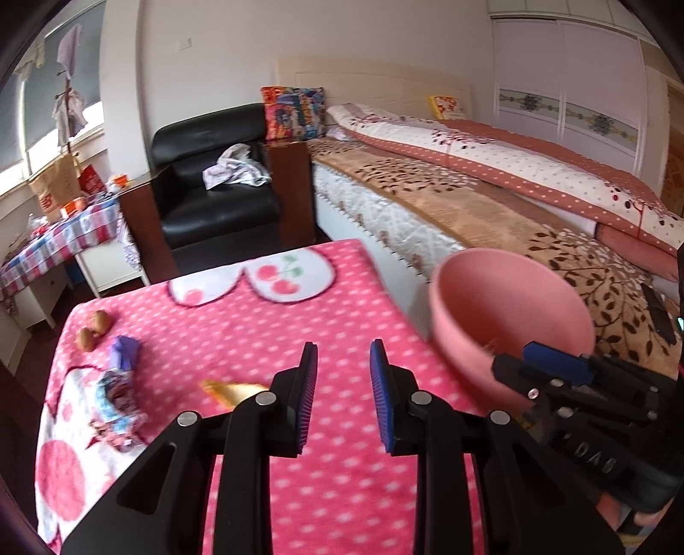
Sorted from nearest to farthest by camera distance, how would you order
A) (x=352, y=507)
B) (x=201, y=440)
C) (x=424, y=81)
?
(x=201, y=440) → (x=352, y=507) → (x=424, y=81)

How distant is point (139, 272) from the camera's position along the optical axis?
1.022m

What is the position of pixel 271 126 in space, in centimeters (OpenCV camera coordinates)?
(-40.6, -88.4, 127.2)

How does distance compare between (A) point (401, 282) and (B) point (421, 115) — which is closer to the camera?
(A) point (401, 282)

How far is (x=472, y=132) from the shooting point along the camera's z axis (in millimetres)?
1317

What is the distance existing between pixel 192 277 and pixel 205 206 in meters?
0.859

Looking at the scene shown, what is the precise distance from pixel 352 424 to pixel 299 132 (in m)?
1.548

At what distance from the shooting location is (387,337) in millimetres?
261

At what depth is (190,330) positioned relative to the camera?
10.75 inches

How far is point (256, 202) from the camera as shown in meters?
1.088

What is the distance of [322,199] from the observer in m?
1.173

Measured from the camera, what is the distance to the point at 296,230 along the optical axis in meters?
1.268

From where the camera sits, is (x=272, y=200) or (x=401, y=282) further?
(x=272, y=200)

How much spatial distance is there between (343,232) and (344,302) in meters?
0.781

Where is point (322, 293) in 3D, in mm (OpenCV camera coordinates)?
(-24, 14, 323)

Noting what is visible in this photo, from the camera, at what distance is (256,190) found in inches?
43.21

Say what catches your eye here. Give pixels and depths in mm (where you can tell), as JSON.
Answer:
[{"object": "yellow-orange peel", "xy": [231, 391], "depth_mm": 207}, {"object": "white cloth", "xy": [235, 169], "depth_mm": 1149}, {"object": "purple wrapper", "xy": [124, 352], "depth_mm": 209}, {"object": "black leather armchair", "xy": [219, 212], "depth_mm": 1041}, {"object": "crumpled wrapper", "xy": [118, 406]}]

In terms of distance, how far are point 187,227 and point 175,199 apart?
0.295 m
